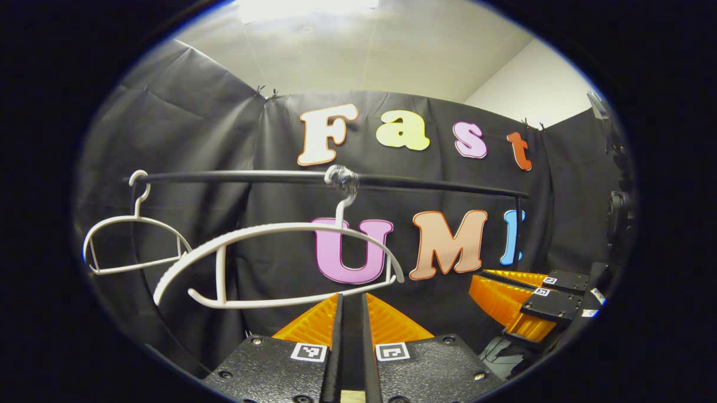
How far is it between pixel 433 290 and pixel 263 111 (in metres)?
1.289

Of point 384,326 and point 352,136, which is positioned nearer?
point 384,326

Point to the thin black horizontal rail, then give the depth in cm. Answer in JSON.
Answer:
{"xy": [424, 184], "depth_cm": 26.6}

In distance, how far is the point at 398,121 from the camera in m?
0.766

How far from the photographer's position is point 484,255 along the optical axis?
2.102 feet

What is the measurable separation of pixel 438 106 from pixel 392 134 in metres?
0.399

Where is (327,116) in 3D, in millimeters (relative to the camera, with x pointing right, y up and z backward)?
(-140, 445, -784)

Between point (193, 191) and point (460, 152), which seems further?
point (460, 152)

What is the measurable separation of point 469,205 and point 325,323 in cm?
75.4

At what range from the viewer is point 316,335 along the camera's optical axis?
75 mm

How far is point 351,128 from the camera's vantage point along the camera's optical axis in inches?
30.23

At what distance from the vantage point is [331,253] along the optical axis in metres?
0.669

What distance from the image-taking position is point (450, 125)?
31.36 inches

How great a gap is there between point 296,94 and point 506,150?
1225mm

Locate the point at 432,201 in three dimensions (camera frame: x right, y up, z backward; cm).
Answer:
(27.3, 0.0, -65.6)

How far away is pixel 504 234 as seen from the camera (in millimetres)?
637

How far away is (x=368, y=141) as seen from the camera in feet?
2.433

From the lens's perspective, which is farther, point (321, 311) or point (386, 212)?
point (386, 212)
